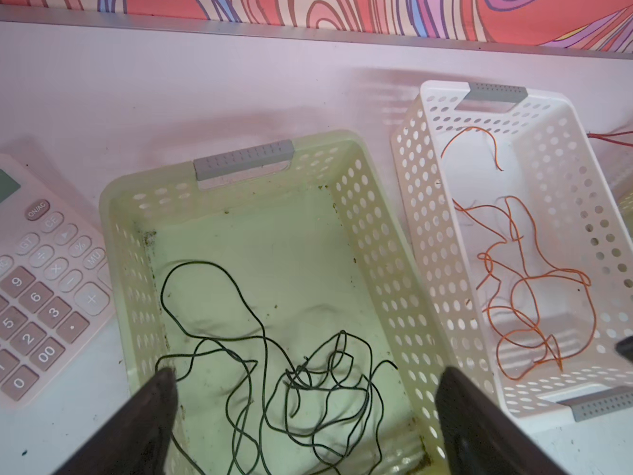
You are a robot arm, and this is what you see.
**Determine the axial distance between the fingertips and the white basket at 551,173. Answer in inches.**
12.0 in

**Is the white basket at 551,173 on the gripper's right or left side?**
right

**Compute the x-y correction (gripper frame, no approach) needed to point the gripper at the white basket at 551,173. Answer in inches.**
12.0 in right / 2.2 in down

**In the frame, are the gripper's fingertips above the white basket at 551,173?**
no

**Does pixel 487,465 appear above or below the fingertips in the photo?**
below

